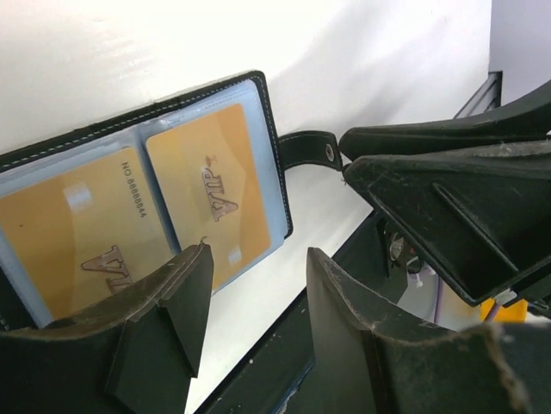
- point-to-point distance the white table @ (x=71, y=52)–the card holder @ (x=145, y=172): 5 centimeters
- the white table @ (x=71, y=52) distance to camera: 13 centimeters
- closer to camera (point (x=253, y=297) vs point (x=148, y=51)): point (x=148, y=51)
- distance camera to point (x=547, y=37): 50 centimeters
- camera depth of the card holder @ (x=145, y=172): 16 centimeters
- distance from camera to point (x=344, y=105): 27 centimeters
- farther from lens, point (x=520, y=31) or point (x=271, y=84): point (x=520, y=31)
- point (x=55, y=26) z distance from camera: 13 centimeters
